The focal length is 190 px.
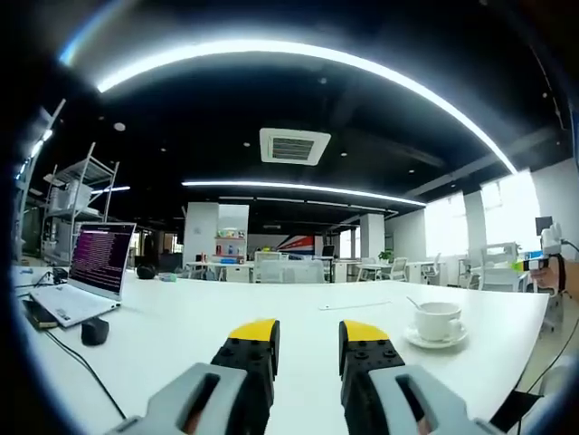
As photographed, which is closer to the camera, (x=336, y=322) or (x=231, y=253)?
(x=336, y=322)

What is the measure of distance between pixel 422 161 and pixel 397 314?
3639 mm

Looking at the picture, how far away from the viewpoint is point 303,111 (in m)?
2.105

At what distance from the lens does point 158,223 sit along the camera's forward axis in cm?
439.2

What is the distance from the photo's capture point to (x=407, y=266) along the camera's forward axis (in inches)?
150.59

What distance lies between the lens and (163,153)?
8.286 ft

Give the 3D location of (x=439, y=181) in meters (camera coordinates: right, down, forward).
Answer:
(3.256, -1.287, 3.629)

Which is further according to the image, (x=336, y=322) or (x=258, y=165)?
(x=258, y=165)

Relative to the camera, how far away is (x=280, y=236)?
5.626 metres

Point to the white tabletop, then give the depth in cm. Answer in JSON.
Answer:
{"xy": [181, 326], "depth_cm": 34.1}

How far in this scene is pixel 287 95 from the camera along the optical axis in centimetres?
180.8

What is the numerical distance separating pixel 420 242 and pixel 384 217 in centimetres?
166.9

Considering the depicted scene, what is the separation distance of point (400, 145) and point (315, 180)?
6.759 feet

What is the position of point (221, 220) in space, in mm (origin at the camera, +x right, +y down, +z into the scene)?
(-1873, -333, 4062)

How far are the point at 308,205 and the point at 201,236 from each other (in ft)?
10.908

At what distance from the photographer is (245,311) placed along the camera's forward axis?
0.543 meters

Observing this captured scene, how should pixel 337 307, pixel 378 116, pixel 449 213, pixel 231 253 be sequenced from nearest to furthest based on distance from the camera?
pixel 337 307 < pixel 378 116 < pixel 231 253 < pixel 449 213

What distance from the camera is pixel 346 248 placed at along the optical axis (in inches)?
234.46
